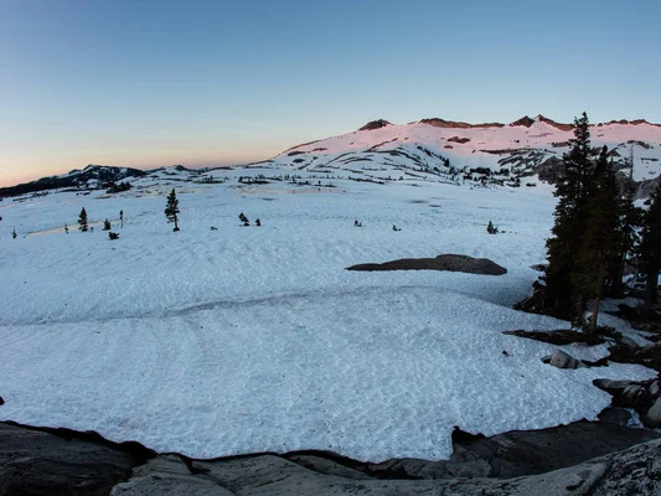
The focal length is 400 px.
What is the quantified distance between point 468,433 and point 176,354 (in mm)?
16086

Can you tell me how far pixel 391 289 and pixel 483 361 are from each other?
11.8 metres

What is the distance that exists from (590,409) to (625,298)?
2518cm

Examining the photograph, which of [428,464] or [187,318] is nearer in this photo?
[428,464]

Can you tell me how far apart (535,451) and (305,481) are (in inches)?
356

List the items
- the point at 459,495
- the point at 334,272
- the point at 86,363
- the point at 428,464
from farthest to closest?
the point at 334,272
the point at 86,363
the point at 428,464
the point at 459,495

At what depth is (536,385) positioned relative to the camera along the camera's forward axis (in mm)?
19673

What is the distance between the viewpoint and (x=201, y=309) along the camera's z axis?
99.9 feet

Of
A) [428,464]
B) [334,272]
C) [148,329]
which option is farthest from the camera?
[334,272]

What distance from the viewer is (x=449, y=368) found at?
21.0m

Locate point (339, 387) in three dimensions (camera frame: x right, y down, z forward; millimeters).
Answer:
(429, 6729, 19084)

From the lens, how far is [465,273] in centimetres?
3843

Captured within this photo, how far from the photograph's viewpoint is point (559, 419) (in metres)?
16.8

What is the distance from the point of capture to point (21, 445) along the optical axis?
36.0 ft

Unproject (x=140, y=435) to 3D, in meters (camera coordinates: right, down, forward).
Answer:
(-6.82, 6.77, 14.49)

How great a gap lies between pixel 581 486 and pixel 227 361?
60.1 feet

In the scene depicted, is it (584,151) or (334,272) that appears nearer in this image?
(584,151)

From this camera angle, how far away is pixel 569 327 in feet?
94.4

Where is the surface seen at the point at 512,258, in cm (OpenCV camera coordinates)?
(2088, 125, 4479)

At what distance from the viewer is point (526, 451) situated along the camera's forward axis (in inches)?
571

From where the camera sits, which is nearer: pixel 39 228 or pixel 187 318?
pixel 187 318

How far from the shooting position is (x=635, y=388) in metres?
18.5

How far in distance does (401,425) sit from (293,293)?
18.4 metres
